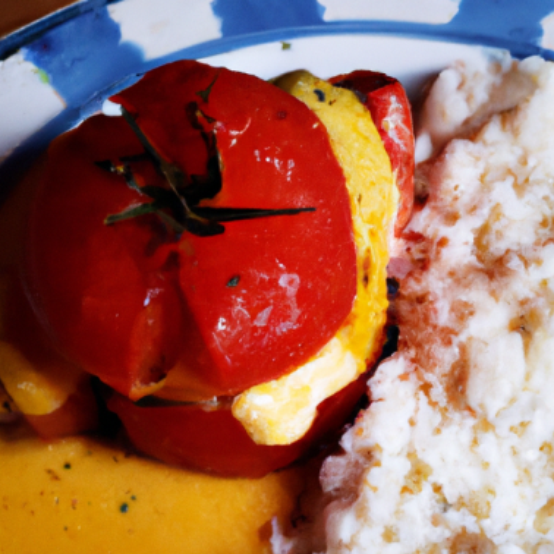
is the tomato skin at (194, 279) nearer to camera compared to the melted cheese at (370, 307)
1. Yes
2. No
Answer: 1.
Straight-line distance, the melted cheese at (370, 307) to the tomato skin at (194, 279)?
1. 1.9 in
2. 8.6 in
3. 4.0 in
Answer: 1.
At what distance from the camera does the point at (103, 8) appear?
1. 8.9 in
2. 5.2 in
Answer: 1.
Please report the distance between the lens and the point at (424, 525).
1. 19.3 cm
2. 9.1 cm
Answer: 1.
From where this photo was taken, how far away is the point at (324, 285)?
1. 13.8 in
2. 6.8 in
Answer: 2.
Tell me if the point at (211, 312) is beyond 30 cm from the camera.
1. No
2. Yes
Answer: 1.
